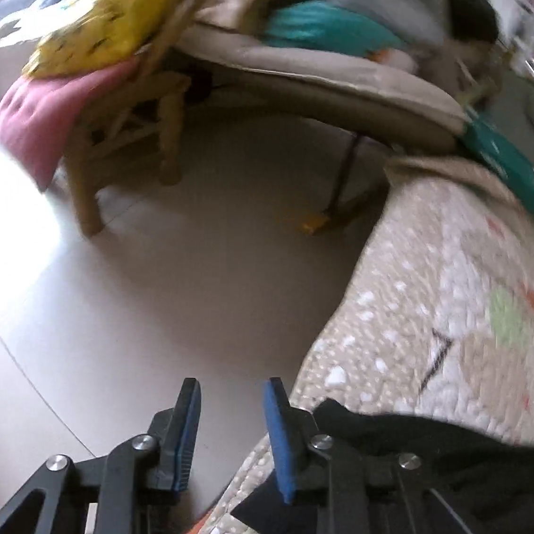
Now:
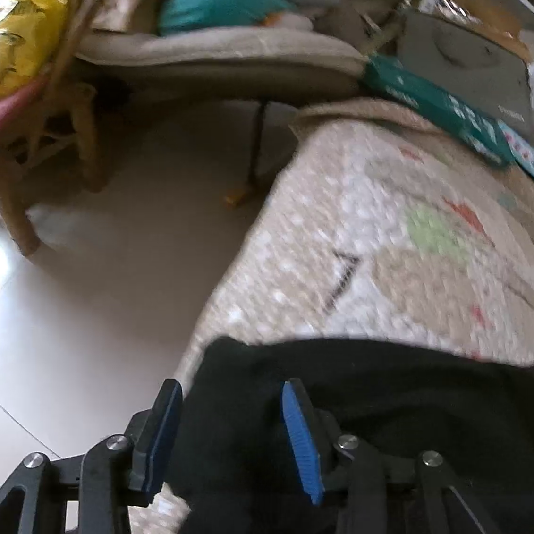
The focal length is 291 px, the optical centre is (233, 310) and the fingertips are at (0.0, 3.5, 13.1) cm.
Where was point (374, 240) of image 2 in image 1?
[464, 324]
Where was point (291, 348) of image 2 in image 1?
[387, 420]
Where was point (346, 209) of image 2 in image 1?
[445, 285]
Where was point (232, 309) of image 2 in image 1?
[334, 369]
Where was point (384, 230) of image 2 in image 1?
[473, 314]
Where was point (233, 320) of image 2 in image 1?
[335, 381]
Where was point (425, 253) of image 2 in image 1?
[499, 341]
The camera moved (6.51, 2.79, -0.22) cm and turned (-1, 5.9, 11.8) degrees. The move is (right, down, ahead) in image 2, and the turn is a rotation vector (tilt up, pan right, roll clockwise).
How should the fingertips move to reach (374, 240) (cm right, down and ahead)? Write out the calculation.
In image 1: (464, 324)
Lens distortion: too large to triangulate
Depth by eye ≈ 22.9 cm
Right of the camera ≈ 12.4 cm
Down from the camera ≈ -6.2 cm
Offset = (right, down, depth) - fingertips = (12.4, -6.2, 22.9) - (0.0, 3.5, 13.1) = (12.4, -9.7, 9.8) cm
Is that point where the fingertips would close? no
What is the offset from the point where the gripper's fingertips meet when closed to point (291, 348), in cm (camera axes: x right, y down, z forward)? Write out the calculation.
In image 1: (387, 420)
Lens distortion: too large to triangulate
Depth by eye ≈ 17.7 cm
Right of the camera = (x - centre x) * depth / focal length = (291 - 233) * 17.7 / 291 = 3.5 cm
Down from the camera = (y - centre y) * depth / focal length = (348 - 310) * 17.7 / 291 = 2.3 cm
Offset = (right, down, depth) - fingertips = (3.5, 2.3, 17.7) - (0.0, 3.5, 13.1) = (3.5, -1.2, 4.6) cm
Is that point where the fingertips would close? no
